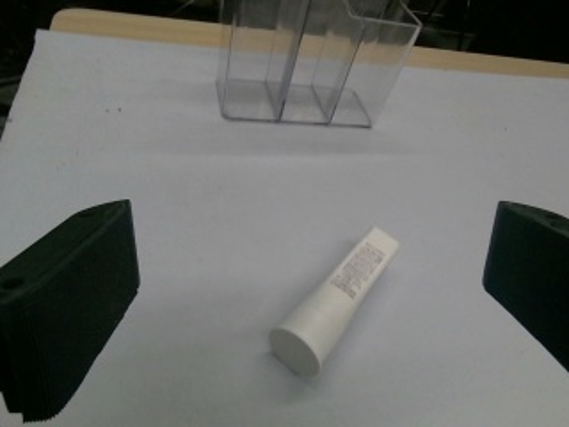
Question: What's farther from the viewpoint: point (201, 388) or point (290, 306)?
Answer: point (290, 306)

Question: What depth does the camera see the white tube @ (336, 299) at in mm? A rough figure will do.
Answer: 179 mm

Question: What's the range from the camera to point (70, 59) in mm? A rough figure will do.
Answer: 280 mm

Question: Estimate how far from the lens point (208, 123) is. In mm, please. A rough figure will do.
Answer: 270 mm

Question: I'd like to know which is nearer the camera: point (18, 80) or point (408, 344).
Answer: point (408, 344)

